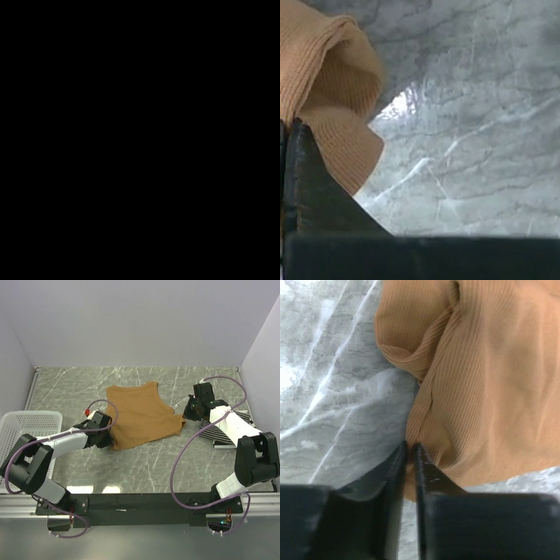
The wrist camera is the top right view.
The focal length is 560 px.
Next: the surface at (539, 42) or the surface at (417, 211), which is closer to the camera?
the surface at (539, 42)
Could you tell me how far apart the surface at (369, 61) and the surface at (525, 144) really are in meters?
0.072 meters
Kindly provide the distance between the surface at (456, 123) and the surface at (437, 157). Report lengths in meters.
0.017 meters
